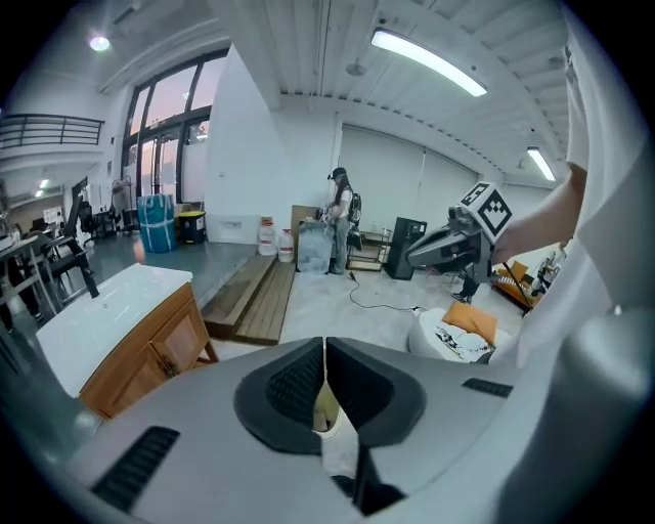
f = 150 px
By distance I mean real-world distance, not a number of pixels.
<question>Length of the straight line joining the spot at column 383, row 288 and the spot at column 193, row 207? Round it. Spell it out.</question>
<answer>Thirteen feet</answer>
<question>Length of the straight line joining the spot at column 360, row 205 and the spot at column 258, row 325? Round it. Spell it out.</question>
<answer>Six feet</answer>
<question>Length of the straight line joining the spot at column 364, row 221 and the spot at column 408, row 206? Round it. Spell it out.</question>
<answer>Three feet</answer>
<question>Depth to the spot at column 408, row 206, please. Round it. Spell it out.</question>
<answer>Nine feet</answer>
<question>What distance is the spot at column 360, row 205 from the camera at? Round it. Spell it out.</question>
<answer>Seven feet</answer>
<question>What's the z-distance of the spot at column 364, row 221 from the camera? Round it. Spell it out.</question>
<answer>Nine feet</answer>
